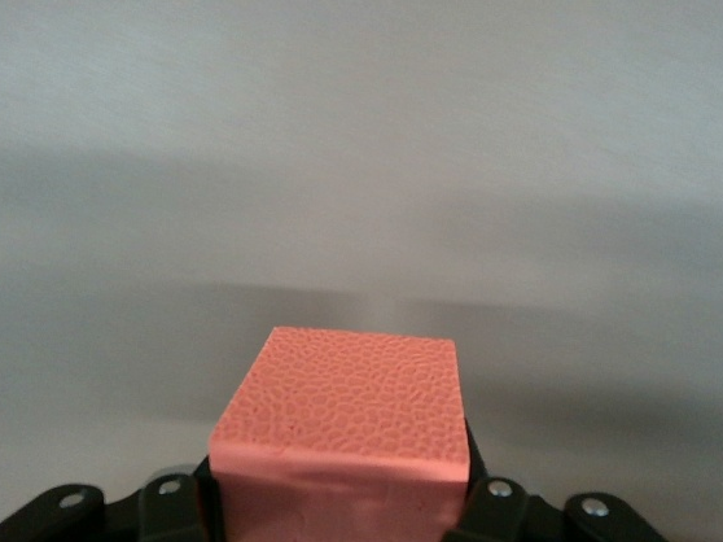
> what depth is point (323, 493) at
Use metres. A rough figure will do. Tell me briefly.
0.11 m or so.
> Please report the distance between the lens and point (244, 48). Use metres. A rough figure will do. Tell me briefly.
0.23 m from the camera.
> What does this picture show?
A black robotic gripper holds an orange-pink block with a textured top above a plain grey surface.
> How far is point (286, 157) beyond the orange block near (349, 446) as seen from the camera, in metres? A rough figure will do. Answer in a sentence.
My estimate is 0.13 m.
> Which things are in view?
An orange-pink block, black gripper fingers, a grey surface
